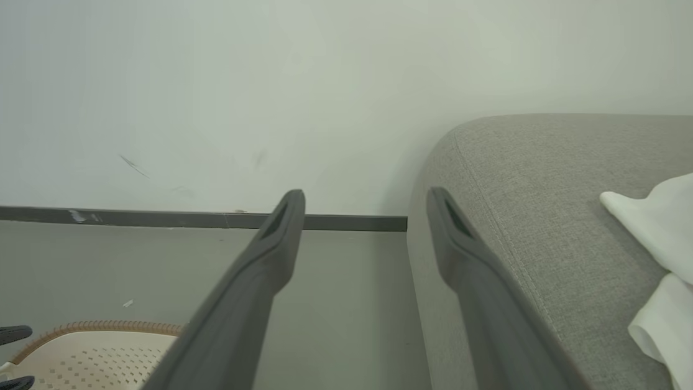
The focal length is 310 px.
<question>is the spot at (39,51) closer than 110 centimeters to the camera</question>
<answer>yes</answer>
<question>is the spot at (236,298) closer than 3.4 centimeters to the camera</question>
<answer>no</answer>
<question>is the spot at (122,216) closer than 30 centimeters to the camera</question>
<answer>no</answer>
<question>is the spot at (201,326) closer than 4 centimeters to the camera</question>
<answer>no</answer>
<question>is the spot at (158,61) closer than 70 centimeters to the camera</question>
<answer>yes</answer>
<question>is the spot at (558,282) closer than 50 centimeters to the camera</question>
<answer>yes</answer>
